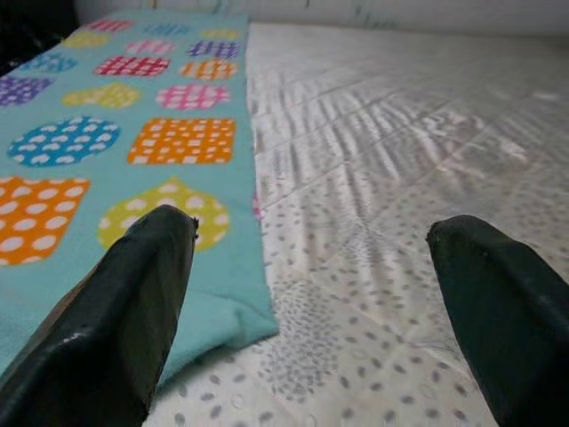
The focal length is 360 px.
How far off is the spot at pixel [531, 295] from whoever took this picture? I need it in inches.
It's about 2.5 inches away.
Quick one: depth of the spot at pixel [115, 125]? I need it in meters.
0.550 meters.
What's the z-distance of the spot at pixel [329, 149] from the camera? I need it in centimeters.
Approximately 54.3 centimeters.
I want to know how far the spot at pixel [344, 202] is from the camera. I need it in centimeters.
Estimated at 43.6 centimeters.
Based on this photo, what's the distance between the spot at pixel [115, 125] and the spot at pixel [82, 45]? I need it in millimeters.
Best guess: 477 millimeters.
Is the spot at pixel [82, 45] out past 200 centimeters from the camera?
Nope.
